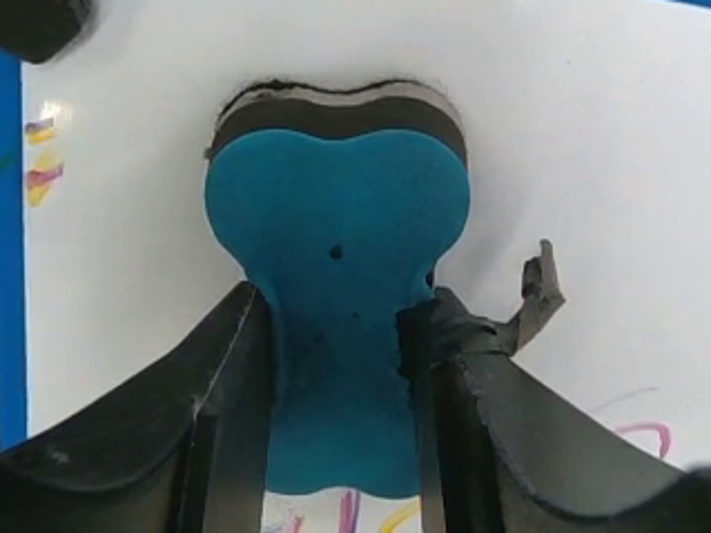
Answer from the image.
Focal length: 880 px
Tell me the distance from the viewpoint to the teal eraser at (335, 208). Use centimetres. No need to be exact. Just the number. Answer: 12
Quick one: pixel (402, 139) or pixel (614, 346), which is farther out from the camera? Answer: pixel (614, 346)
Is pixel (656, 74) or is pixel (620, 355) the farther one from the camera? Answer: pixel (620, 355)
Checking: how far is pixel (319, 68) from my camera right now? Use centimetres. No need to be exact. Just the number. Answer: 13
